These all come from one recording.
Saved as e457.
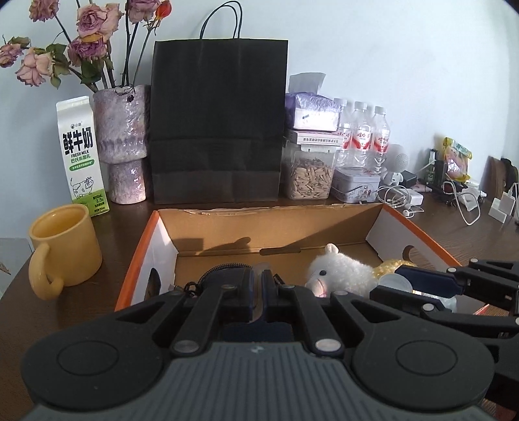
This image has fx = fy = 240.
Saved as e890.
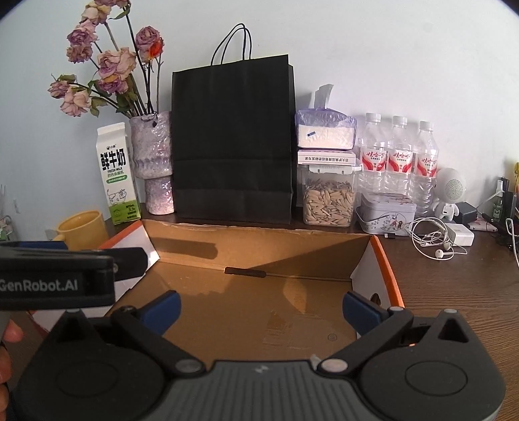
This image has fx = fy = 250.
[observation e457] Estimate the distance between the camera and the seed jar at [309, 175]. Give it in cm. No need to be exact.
48 centimetres
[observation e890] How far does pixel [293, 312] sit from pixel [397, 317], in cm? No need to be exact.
20 centimetres
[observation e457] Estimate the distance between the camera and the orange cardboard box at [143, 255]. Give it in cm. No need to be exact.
21 centimetres
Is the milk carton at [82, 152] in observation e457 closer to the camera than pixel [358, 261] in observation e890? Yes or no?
no
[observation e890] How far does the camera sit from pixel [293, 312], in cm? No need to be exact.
26 centimetres
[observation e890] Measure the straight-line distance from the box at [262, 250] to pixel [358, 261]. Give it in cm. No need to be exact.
12 centimetres
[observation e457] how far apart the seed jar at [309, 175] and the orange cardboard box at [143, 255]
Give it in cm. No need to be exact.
37 centimetres
